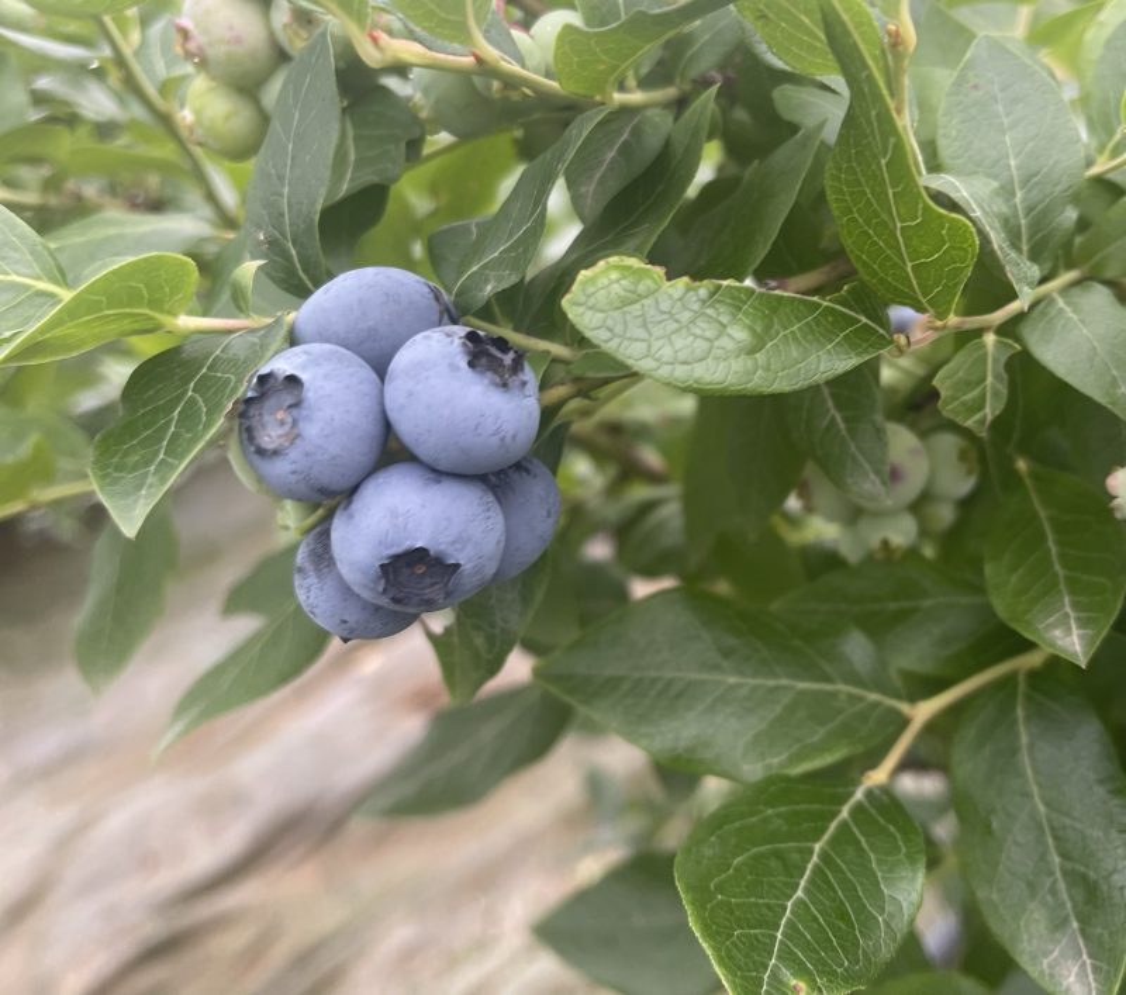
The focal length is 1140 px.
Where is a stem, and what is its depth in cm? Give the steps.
Location: (168, 118)
Opposite edges: (97, 17), (238, 225)
Size in pixels = √((238 − 97)² + (225 − 17)²) = 251 px
Physical size ≈ 3.6 cm
Depth = focal length × physical size ÷ size in pixels = 1140 × 3.6 ÷ 251 = 16.4 cm
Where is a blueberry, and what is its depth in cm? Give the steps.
Location: (418, 538)
Opposite edges: (332, 541), (503, 535)
Size in pixels = √((503 − 332)² + (541 − 535)²) = 171 px
Physical size ≈ 1.5 cm
Depth = focal length × physical size ÷ size in pixels = 1140 × 1.5 ÷ 171 = 10.0 cm
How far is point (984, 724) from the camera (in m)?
0.15
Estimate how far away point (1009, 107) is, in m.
0.12
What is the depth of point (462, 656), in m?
0.14
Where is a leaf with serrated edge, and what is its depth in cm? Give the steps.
Location: (728, 686)
Opposite edges: (542, 663), (900, 711)
Size in pixels = √((900 − 542)² + (711 − 663)²) = 361 px
Physical size ≈ 4.7 cm
Depth = focal length × physical size ÷ size in pixels = 1140 × 4.7 ÷ 361 = 14.8 cm
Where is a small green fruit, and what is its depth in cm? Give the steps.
Location: (902, 470)
Opposite edges: (893, 510), (911, 431)
Size in pixels = √((911 − 893)² + (510 − 431)²) = 81 px
Physical size ≈ 1.1 cm
Depth = focal length × physical size ÷ size in pixels = 1140 × 1.1 ÷ 81 = 15.5 cm
